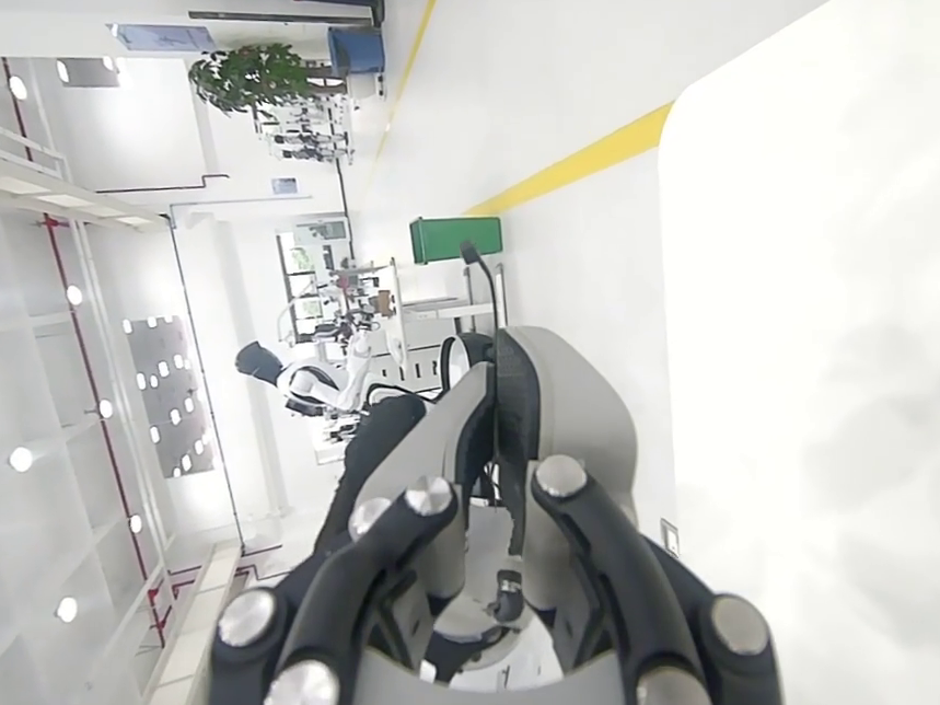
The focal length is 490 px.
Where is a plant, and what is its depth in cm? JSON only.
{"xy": [248, 77], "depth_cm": 483.4}
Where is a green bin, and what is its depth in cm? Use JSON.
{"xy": [433, 238], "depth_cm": 257.1}
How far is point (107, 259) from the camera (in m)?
6.391
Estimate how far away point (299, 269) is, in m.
6.908
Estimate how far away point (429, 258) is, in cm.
259.8
